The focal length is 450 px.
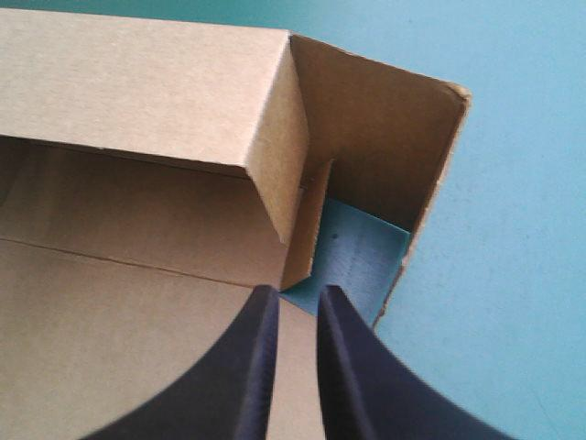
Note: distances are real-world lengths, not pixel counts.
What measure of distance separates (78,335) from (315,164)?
240 mm

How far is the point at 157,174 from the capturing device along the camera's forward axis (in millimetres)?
429

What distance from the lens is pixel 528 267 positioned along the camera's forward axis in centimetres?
36.8

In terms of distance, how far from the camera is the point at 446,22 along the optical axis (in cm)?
46.8

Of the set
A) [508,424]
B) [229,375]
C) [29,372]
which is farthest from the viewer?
[29,372]

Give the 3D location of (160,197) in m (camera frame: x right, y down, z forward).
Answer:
(-0.122, -0.001, 0.420)

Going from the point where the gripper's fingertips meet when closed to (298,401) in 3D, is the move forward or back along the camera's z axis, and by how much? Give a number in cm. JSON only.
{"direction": "forward", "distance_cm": 22.5}

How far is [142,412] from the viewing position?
0.065 metres

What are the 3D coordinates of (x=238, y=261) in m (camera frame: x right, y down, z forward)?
(-0.046, 0.054, 0.391)

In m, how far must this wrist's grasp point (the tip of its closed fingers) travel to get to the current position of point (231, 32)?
0.155

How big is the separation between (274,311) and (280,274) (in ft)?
0.925

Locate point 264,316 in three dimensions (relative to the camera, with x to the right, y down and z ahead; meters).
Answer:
(-0.006, 0.026, 0.099)

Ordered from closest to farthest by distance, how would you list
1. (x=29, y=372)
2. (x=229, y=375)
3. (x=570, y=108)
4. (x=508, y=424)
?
1. (x=229, y=375)
2. (x=508, y=424)
3. (x=29, y=372)
4. (x=570, y=108)

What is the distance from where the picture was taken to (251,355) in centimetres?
8.4

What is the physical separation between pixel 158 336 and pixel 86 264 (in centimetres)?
9.5

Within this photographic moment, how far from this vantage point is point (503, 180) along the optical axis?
39.8 centimetres

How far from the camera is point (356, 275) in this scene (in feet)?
1.244

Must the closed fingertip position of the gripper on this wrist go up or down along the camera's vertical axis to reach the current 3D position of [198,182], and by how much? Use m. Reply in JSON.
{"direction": "up", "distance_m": 0.047}

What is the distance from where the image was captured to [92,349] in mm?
371

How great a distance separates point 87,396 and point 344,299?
329 mm

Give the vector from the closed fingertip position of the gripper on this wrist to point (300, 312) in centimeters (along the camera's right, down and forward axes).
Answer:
(0.6, 6.1, 24.9)

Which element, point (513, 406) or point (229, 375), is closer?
point (229, 375)

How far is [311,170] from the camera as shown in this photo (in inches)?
14.44

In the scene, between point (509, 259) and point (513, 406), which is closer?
point (513, 406)

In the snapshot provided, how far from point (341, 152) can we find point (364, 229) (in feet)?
0.320

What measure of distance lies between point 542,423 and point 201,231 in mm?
302

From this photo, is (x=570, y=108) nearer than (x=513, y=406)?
No
